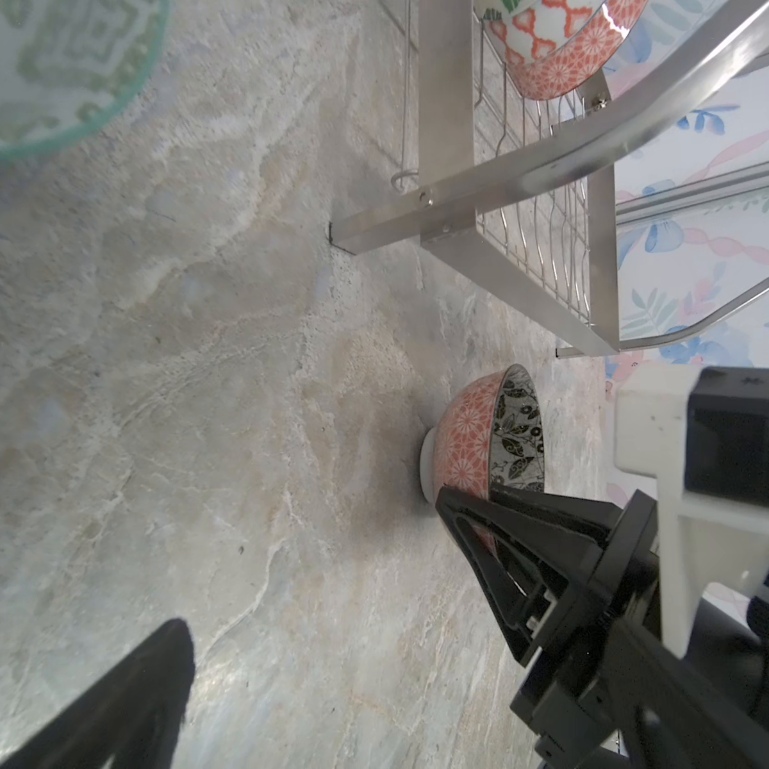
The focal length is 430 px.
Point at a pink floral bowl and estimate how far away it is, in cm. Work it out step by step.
Location: (485, 441)
Edges: (472, 383), (486, 498)
Span in the image = sqrt((486 - 472)^2 + (498 - 383)^2) = 116 px
Physical span: about 5.9 cm
Distance from the camera = focal length * physical span / span in the image = 430 * 5.9 / 116 = 21.9 cm
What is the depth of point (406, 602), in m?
0.256
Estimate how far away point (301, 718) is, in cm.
19.0
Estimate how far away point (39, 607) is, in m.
0.118
